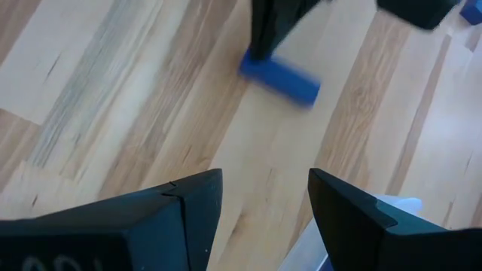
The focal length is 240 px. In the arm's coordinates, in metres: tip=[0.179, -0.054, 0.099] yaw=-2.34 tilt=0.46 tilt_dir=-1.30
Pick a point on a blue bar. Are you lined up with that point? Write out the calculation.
Blue bar: pixel (279, 77)
Spot straight below the gripper: (224, 165)
Error right in the image ≈ 0.052 m
Error up in the image ≈ 0.081 m
Image right, in the arm's axes = (cos(yaw), sin(yaw)) = (cos(-2.34), sin(-2.34)) = (-0.696, -0.718)
Image up, in the arm's axes = (-sin(yaw), cos(yaw)) = (0.718, -0.696)
Move = error right × image right + error up × image up = 0.052 × (-0.696, -0.718) + 0.081 × (0.718, -0.696) = (0.022, -0.094) m
New position = tip + move = (0.179, -0.054) + (0.022, -0.094) = (0.201, -0.148) m
Distance to move = √(0.022² + (-0.094)²) = 0.097 m
Lined up (within 0.02 m)? 0.097 ≥ 0.02, so no
